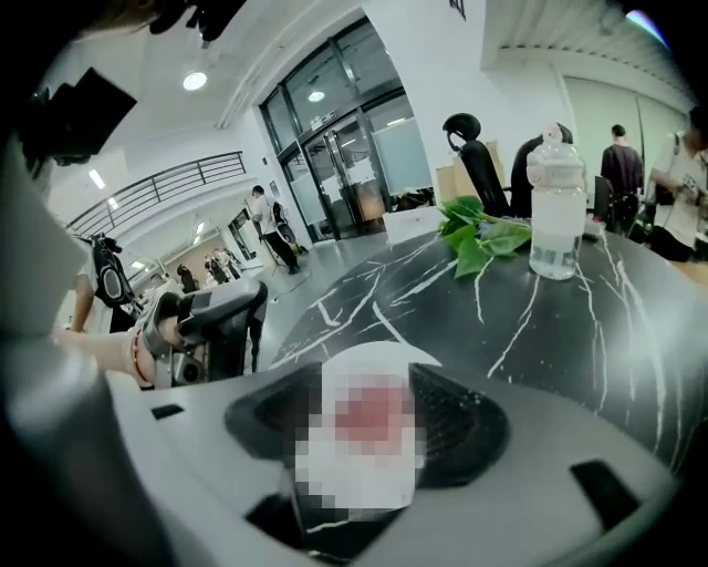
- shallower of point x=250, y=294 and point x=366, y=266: point x=250, y=294
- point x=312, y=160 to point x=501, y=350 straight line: 458.5 centimeters
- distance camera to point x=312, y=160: 338.8 centimeters
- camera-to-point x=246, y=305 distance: 14.4 centimeters
